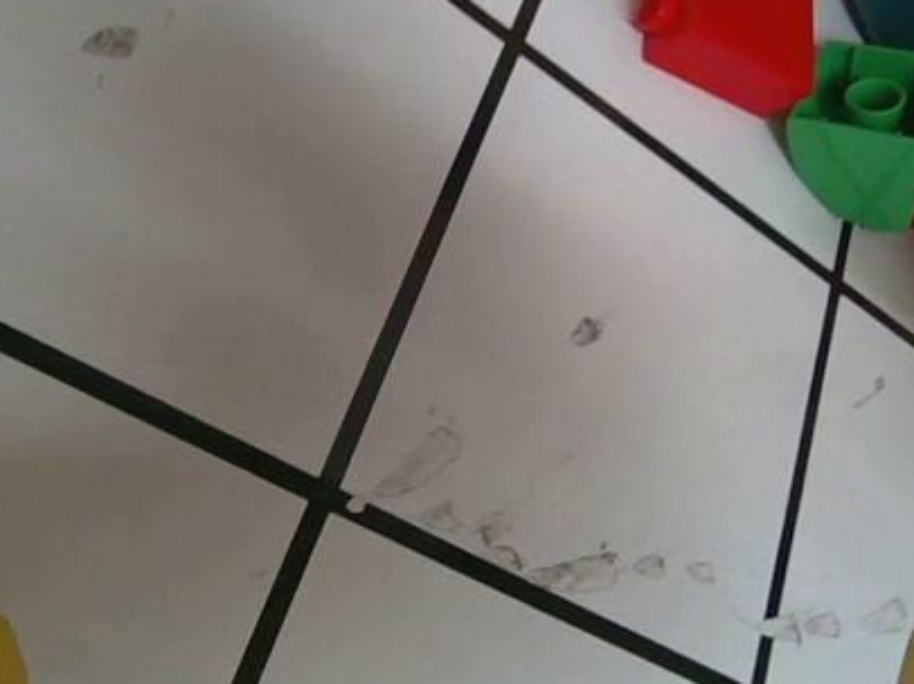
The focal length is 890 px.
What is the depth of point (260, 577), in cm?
13.5
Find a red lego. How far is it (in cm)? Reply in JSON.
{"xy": [726, 12], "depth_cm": 19.3}
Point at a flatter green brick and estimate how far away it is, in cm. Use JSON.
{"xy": [865, 131], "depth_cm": 19.7}
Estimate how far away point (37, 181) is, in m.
0.131
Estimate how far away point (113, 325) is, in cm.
13.2
